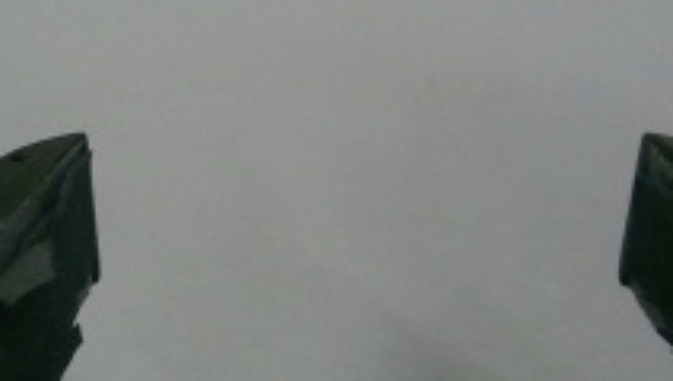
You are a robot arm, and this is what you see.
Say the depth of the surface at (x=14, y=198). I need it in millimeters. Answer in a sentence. In camera coordinates, the surface at (x=14, y=198) has a depth of 77 mm.
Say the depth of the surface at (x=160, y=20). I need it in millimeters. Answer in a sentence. In camera coordinates, the surface at (x=160, y=20) has a depth of 223 mm.
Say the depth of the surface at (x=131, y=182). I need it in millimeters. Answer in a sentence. In camera coordinates, the surface at (x=131, y=182) has a depth of 186 mm.
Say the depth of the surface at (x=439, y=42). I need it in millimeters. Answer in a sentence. In camera coordinates, the surface at (x=439, y=42) has a depth of 201 mm.
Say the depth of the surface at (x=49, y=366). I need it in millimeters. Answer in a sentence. In camera coordinates, the surface at (x=49, y=366) has a depth of 81 mm.
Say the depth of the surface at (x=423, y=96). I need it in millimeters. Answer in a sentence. In camera coordinates, the surface at (x=423, y=96) has a depth of 190 mm.
